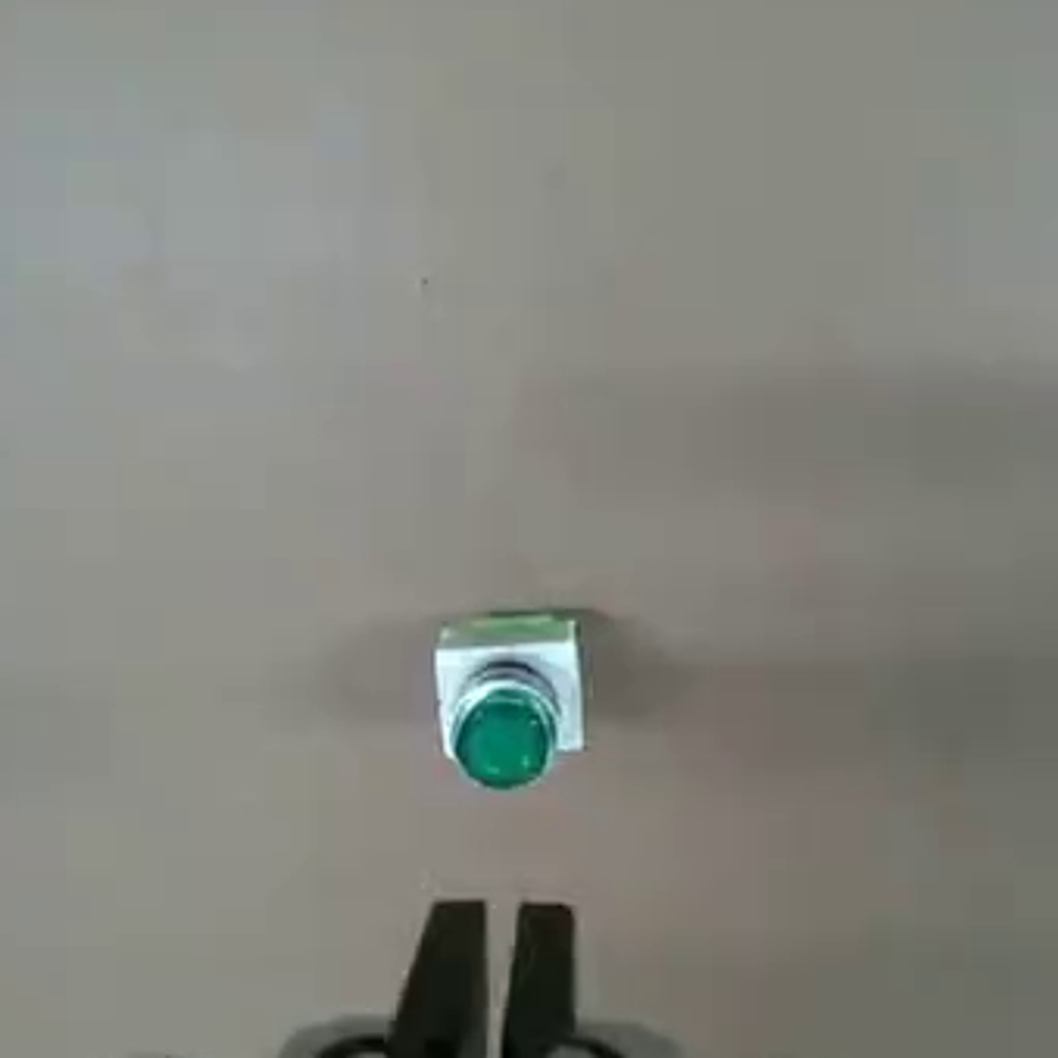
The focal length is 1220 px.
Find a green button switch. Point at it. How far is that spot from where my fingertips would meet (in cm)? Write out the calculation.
Where the fingertips would meet: pixel (506, 968), depth ≈ 15.6 cm
Green button switch: pixel (507, 728), depth ≈ 28.6 cm
Ahead = object depth - fingertip depth = 28.6 - 15.6 = 13.0 cm
Right of the fingertips ≈ -0.7 cm
Down from the fingertips ≈ -1.5 cm
Straight-line distance = sqrt(ahead^2 + right^2 + down^2) = sqrt(13.0^2 + (-0.7)^2 + (-1.5)^2) = 13.1 cm
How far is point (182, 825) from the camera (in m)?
0.365
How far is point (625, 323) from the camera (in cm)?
33.8
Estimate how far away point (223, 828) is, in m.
0.366
